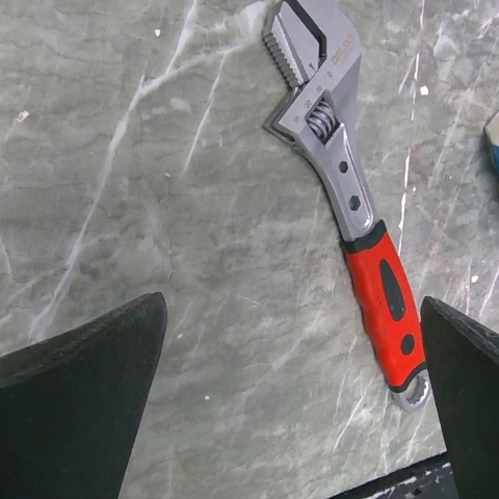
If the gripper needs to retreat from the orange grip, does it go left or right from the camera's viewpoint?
Left
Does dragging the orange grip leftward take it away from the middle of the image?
No
